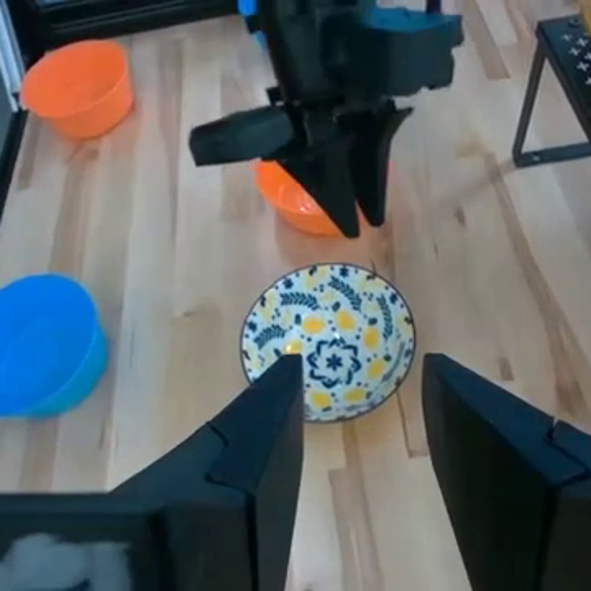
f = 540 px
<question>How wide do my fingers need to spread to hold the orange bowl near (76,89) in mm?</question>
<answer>Around 118 mm</answer>
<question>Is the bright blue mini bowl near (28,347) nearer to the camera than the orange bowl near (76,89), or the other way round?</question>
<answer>The bright blue mini bowl</answer>
